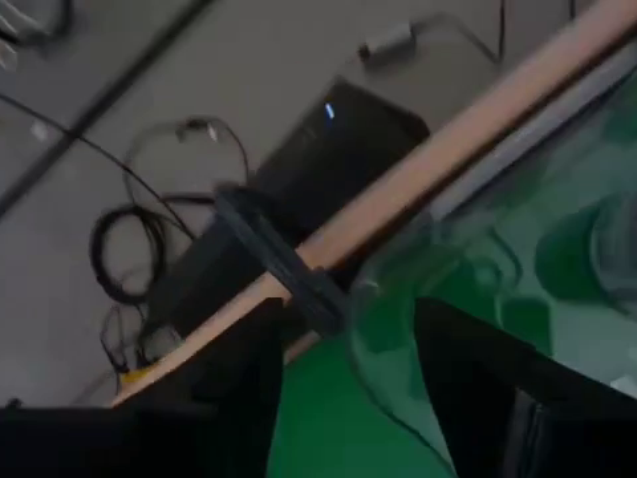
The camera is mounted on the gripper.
What's the range from the camera to point [206, 171] (m)? Number only.
=> 1.27
Which one is closer to the lens, point [368, 363] or point [19, 286], in this image?
=> point [368, 363]
what is distance of point [256, 325] to the camera
Answer in m. Number only.
=> 0.09
Does the gap between the lens and point [573, 357] exceed 0.14 m? (Y/N)
=> Y
depth of point [496, 267]
Answer in m. Number only.
=> 0.22
At what distance from the camera does point [579, 116] appear (m)? Number only.
=> 0.21
